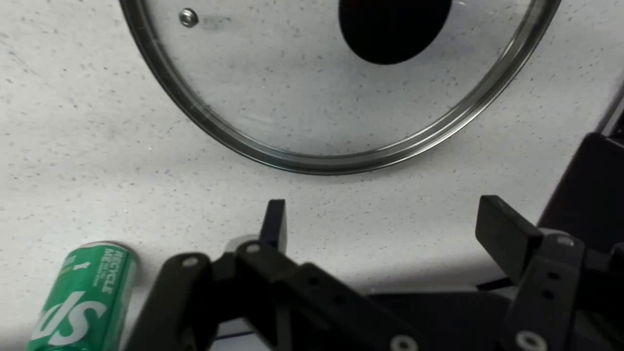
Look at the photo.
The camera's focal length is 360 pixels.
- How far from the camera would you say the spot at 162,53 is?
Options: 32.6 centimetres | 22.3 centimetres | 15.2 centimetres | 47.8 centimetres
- 22.3 centimetres
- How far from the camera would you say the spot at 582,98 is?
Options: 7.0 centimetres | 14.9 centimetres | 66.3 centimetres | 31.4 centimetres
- 31.4 centimetres
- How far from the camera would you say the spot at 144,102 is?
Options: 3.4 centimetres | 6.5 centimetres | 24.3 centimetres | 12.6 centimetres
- 24.3 centimetres
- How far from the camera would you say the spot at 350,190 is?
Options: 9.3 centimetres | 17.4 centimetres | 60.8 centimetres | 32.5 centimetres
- 32.5 centimetres
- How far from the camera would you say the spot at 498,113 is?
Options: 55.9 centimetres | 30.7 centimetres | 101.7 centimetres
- 30.7 centimetres
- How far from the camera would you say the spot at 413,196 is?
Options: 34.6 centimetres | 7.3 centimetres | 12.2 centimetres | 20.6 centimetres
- 34.6 centimetres
